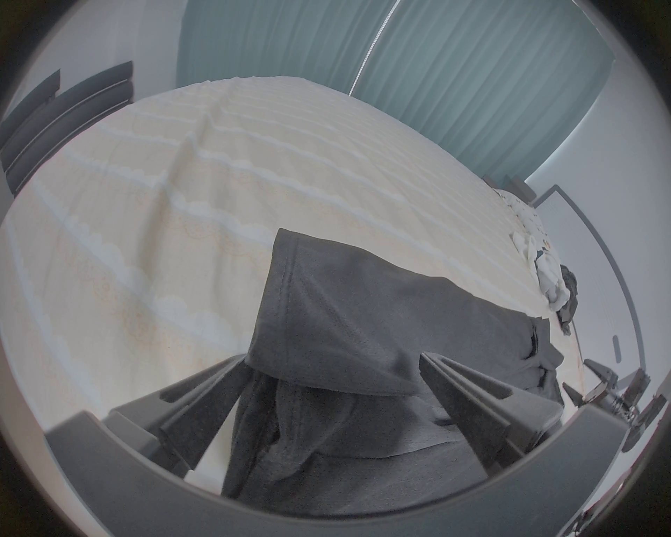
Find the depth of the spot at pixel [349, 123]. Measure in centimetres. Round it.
The spot at pixel [349, 123] sits about 38 cm away.

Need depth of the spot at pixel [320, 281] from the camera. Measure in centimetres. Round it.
The depth is 11 cm.

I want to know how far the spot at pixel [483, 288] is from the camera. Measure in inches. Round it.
Approximately 9 in.

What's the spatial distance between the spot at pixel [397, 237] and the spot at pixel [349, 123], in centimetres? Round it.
Somewhere around 38 cm.

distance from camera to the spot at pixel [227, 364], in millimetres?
72 mm.

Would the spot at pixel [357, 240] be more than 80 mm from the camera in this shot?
Yep

